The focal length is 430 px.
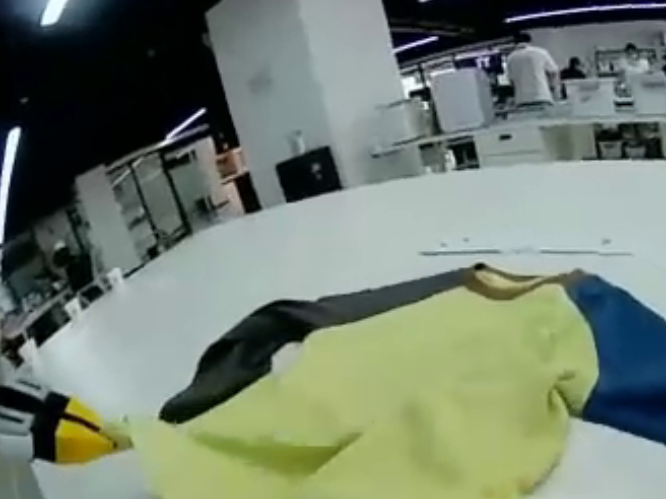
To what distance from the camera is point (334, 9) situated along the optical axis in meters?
2.895

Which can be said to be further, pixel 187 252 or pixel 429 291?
pixel 187 252

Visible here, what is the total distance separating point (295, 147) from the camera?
3.049 metres

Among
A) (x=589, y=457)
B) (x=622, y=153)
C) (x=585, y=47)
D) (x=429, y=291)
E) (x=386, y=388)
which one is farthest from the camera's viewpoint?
(x=585, y=47)

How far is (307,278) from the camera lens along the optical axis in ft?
2.259

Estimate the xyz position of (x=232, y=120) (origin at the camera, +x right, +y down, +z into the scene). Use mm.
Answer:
(-879, -1097, 3431)

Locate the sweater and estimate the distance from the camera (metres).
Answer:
(396, 424), 0.246 metres

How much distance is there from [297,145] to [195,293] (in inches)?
89.14

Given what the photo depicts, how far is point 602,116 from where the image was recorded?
1.897 meters

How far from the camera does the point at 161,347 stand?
2.186 ft

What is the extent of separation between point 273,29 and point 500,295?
3088 mm

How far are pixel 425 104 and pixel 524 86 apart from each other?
186.3 centimetres

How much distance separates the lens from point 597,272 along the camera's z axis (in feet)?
1.284

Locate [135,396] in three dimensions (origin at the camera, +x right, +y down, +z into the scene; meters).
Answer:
(-0.288, 0.177, 0.531)

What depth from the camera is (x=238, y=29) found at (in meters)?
3.080

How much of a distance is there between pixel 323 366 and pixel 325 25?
3022 mm

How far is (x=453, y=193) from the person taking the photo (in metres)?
0.916

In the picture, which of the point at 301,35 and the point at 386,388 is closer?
the point at 386,388
